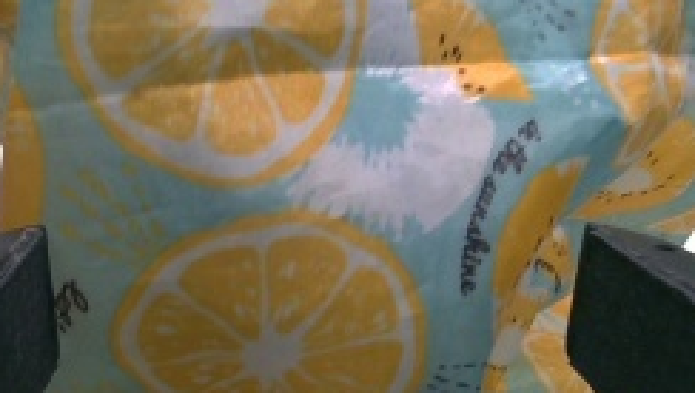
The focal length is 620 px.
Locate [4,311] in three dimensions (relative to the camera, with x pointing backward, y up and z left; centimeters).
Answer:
(-7.3, -1.5, 4.4)

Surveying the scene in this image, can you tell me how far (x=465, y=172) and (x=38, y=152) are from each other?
2.62 inches

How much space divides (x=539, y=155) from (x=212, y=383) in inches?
2.92

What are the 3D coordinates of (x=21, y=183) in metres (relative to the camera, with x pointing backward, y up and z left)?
(-0.088, 0.002, 0.049)

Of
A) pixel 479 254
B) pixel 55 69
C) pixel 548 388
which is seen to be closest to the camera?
pixel 55 69

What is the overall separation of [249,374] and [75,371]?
0.096ft

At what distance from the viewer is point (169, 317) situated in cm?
9.2

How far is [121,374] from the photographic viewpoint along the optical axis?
95mm

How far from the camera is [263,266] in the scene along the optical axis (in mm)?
91

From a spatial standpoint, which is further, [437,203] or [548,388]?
[548,388]

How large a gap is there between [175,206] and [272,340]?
0.084ft

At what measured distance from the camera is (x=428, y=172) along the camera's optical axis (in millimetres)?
95

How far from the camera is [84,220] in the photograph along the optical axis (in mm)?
87

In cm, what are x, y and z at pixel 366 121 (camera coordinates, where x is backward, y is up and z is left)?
(-9.3, 1.1, -0.2)

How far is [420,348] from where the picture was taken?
113 mm

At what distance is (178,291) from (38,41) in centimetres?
4.1

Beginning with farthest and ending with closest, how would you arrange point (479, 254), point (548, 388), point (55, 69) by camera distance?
point (548, 388)
point (479, 254)
point (55, 69)

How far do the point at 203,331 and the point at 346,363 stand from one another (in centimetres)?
2.4

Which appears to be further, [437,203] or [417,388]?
[417,388]

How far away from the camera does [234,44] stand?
0.322 ft

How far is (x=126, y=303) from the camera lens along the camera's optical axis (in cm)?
9.0

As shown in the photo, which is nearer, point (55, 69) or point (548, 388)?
point (55, 69)

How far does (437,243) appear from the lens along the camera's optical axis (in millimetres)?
96
